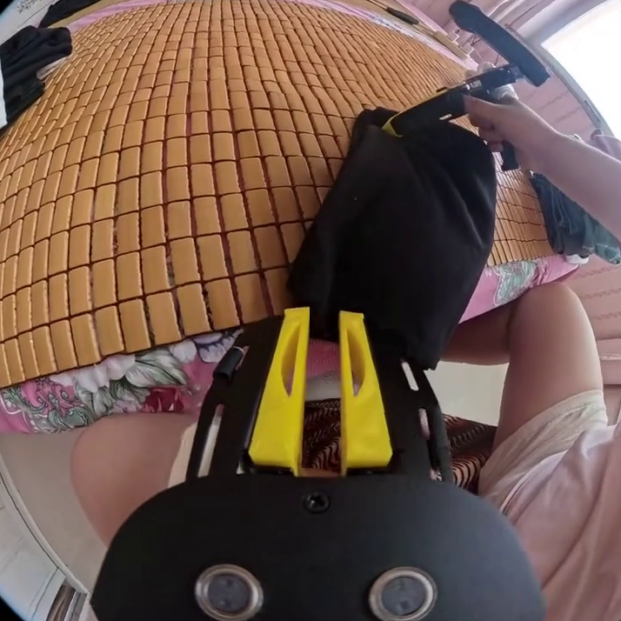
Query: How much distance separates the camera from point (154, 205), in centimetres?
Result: 17.6 centimetres
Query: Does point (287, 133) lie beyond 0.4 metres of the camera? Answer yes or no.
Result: no
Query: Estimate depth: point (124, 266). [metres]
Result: 0.161 metres
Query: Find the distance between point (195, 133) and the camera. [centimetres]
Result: 19.3 centimetres
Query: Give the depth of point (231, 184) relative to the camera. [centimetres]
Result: 19.9 centimetres
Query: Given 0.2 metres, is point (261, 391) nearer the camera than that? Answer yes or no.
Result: yes
